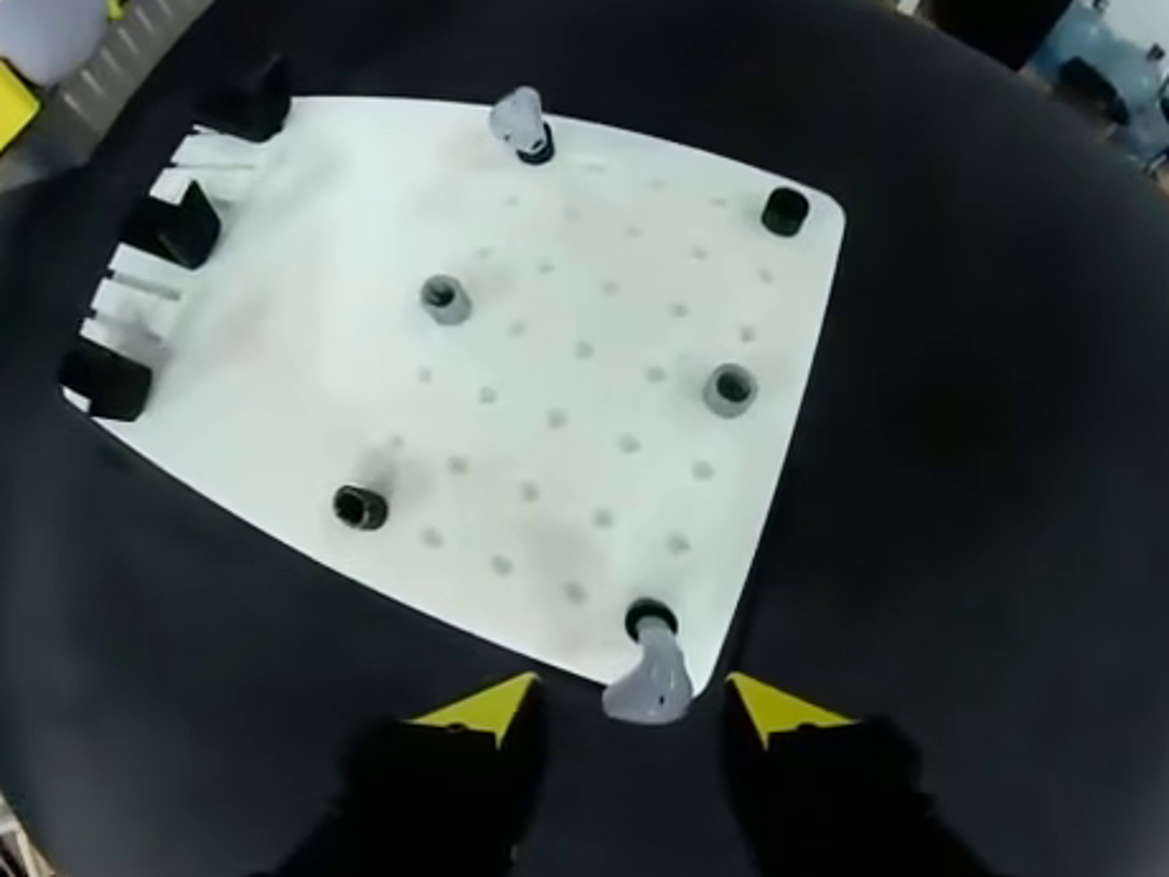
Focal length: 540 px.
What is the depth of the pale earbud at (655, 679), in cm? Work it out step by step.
Real size ≈ 1.3 cm
Opposite edges: (633, 667), (692, 698)
Apparent size = √((692 − 633)² + (698 − 667)²) = 67 px
Depth = focal length × real size / apparent size = 540 × 1.3 / 67 = 10.5 cm
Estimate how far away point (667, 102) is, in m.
0.158
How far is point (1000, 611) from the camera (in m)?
0.144
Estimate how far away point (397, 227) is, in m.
0.141
